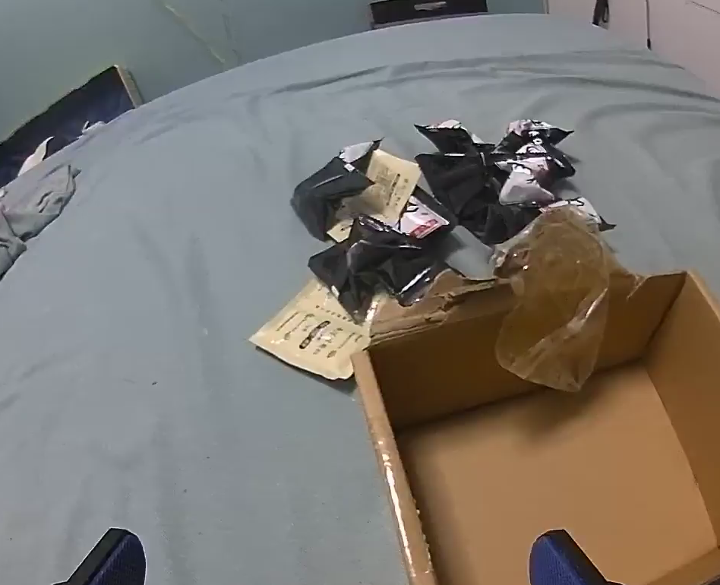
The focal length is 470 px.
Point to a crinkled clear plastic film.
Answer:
(555, 311)

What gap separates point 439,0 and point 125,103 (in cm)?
114.4

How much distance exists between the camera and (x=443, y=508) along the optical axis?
206 mm

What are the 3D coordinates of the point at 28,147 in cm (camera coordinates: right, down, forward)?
(-123.6, -64.3, 143.2)

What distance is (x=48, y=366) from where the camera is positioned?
1.112 feet

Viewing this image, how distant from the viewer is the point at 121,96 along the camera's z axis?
1.434 meters

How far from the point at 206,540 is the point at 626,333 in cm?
24.7

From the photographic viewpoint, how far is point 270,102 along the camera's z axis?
2.082ft

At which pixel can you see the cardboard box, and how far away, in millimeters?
[572,470], 208 millimeters

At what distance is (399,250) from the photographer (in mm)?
309

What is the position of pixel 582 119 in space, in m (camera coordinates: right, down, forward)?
(0.243, -0.204, 0.460)

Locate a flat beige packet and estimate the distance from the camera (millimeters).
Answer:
(309, 333), 298 millimeters

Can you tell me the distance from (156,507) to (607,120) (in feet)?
1.828

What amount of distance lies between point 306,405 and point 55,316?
0.296 metres

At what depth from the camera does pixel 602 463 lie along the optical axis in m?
0.207

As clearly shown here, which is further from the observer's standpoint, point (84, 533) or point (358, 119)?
point (358, 119)

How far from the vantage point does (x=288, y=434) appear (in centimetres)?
25.1

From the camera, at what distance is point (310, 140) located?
50.7cm

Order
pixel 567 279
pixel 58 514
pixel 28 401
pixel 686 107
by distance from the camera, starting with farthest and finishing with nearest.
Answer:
pixel 686 107 > pixel 28 401 > pixel 58 514 > pixel 567 279

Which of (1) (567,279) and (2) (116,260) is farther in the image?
(2) (116,260)

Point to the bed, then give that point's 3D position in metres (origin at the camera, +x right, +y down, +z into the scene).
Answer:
[192,411], at (-0.105, 0.072, 0.275)
